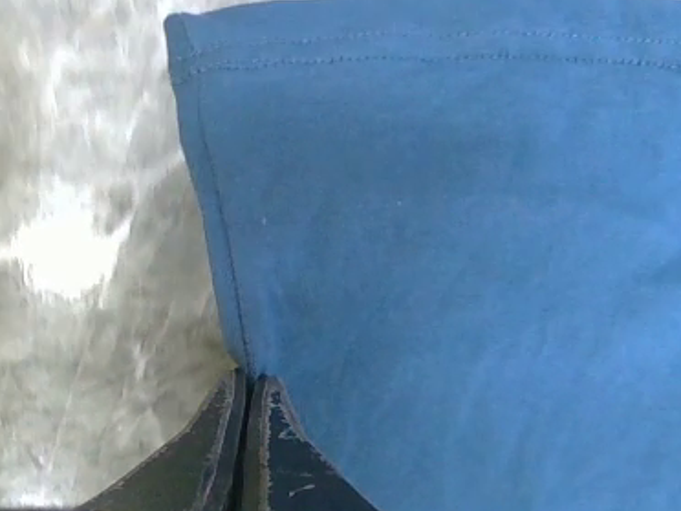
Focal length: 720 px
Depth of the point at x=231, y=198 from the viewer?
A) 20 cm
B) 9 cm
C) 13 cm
A
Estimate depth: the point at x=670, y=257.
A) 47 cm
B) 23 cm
B
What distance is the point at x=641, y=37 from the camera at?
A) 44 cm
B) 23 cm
B
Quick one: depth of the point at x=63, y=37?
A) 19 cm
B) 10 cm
A
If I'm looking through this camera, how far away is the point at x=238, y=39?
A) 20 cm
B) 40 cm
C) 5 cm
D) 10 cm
A
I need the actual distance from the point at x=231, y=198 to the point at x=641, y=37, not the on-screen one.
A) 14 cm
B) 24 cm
A
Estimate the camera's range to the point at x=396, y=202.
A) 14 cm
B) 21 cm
B
